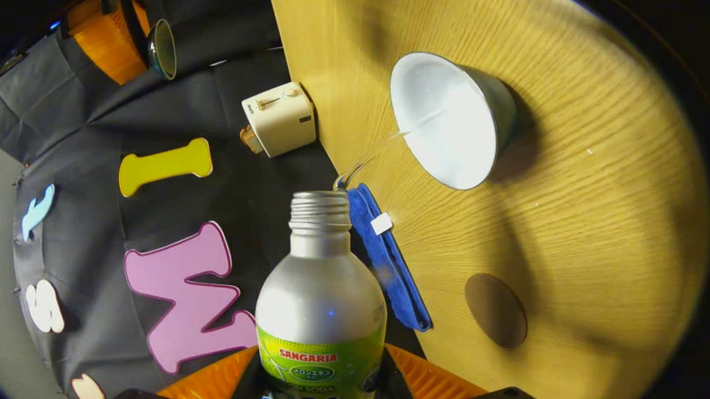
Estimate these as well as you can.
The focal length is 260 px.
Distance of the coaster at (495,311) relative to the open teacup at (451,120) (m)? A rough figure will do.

Roughly 0.20 m.

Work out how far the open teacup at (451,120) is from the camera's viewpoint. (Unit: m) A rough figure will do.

Roughly 0.12 m.

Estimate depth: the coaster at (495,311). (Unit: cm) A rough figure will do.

Roughly 20 cm.

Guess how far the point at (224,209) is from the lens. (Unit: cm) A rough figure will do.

Roughly 61 cm.

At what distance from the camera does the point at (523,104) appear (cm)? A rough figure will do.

Roughly 11 cm.

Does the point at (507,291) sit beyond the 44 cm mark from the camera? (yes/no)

No.

